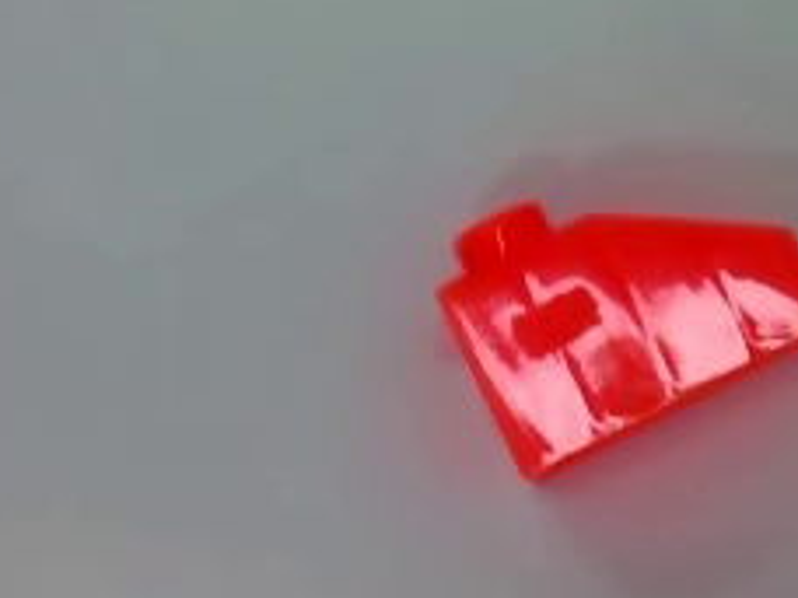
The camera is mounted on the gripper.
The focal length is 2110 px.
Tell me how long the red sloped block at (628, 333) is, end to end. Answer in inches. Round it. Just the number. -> 1
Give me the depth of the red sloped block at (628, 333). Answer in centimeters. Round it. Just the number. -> 19
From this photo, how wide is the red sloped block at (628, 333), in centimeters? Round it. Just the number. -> 2
